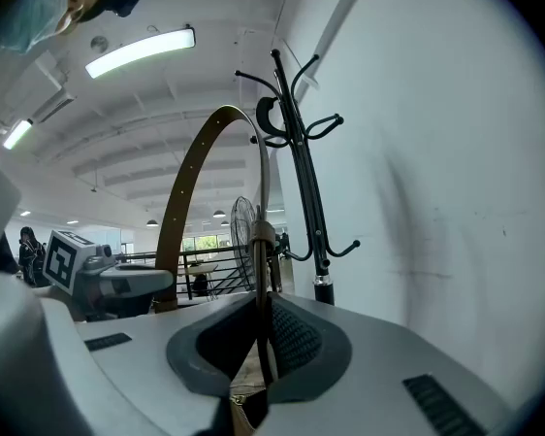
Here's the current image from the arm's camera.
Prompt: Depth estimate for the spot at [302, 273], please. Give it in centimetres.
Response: 133.4 centimetres.

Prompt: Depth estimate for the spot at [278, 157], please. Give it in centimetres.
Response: 175.4 centimetres.

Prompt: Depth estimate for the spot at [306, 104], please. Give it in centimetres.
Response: 95.6 centimetres.

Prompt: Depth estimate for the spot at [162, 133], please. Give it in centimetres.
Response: 248.1 centimetres.

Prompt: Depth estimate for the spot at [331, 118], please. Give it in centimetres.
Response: 47.1 centimetres.

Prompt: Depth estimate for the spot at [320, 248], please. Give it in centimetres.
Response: 35.1 centimetres.

